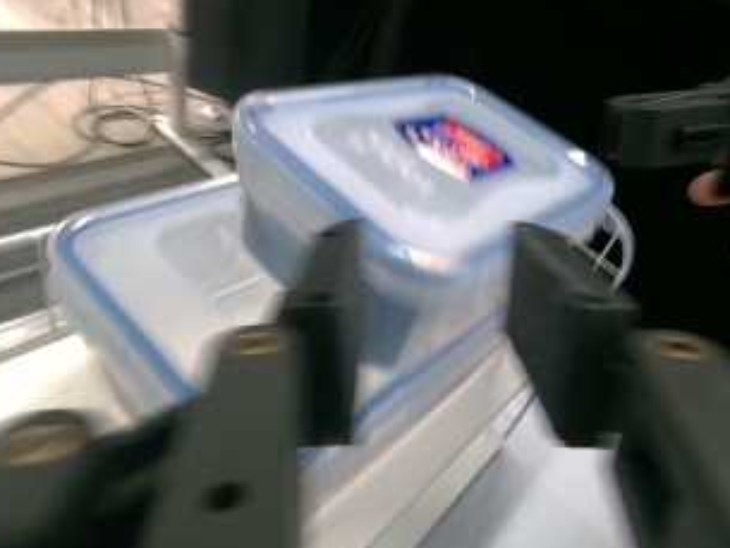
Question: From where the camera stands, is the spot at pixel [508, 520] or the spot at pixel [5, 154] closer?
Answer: The spot at pixel [508, 520].

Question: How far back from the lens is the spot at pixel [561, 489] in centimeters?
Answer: 45.8 cm.

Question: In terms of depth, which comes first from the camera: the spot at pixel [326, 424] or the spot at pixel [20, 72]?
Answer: The spot at pixel [326, 424].

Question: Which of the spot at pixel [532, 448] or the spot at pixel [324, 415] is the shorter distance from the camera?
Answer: The spot at pixel [324, 415].

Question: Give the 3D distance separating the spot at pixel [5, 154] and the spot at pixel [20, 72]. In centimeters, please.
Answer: 27.1 cm.

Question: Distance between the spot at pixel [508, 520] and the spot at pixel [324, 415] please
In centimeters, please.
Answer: 40.4 cm.

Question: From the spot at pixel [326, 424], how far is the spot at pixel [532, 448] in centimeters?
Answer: 45.4 cm.

